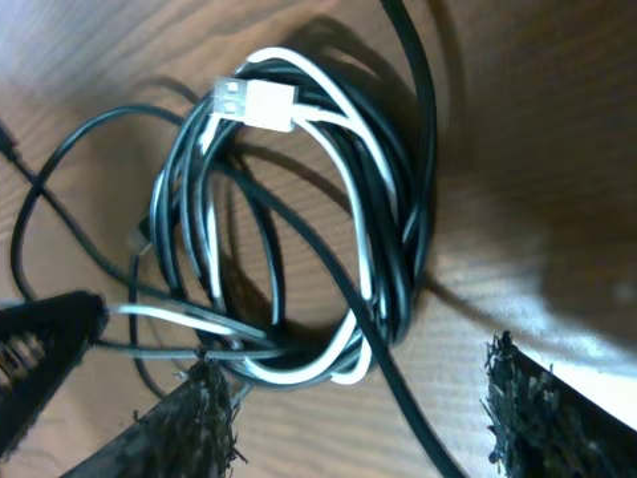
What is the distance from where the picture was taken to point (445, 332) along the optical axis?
0.129m

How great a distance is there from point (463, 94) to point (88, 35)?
0.743ft

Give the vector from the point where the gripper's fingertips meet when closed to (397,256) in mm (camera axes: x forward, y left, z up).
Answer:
(29, -17, 29)

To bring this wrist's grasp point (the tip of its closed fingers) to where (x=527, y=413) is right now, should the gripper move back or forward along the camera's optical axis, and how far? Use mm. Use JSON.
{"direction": "back", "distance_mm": 26}

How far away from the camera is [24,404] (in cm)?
16.3

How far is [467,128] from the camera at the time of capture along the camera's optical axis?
0.113 m

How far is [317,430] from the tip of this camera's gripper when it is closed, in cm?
9.6

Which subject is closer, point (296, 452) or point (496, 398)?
point (496, 398)

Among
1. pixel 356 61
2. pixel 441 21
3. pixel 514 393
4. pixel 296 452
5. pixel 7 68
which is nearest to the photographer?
pixel 514 393

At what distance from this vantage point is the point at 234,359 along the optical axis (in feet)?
0.586

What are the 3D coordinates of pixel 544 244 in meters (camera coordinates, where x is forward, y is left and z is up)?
(0.105, -0.057, -0.002)

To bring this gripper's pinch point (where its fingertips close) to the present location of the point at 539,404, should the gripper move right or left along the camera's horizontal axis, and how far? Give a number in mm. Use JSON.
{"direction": "right", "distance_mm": 29}

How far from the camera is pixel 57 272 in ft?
1.163

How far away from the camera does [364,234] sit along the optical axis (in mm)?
126

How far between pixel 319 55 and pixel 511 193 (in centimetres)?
7.7

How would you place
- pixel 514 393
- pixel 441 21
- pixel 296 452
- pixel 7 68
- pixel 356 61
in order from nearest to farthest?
pixel 514 393 < pixel 441 21 < pixel 356 61 < pixel 296 452 < pixel 7 68

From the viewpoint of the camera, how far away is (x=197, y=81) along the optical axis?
18.8cm

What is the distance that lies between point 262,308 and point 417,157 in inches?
3.91

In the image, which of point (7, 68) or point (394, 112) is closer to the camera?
point (394, 112)

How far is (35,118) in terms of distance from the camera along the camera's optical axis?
0.325m

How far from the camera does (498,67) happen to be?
105mm

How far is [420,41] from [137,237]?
19.3cm

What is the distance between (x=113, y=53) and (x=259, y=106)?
0.468 ft

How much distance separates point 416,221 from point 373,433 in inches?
3.34

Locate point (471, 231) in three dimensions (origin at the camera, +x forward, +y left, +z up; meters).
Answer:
(0.118, -0.043, 0.002)

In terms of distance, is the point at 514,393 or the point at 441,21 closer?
the point at 514,393

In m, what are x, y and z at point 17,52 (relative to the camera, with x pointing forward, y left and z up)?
(0.321, 0.215, 0.134)
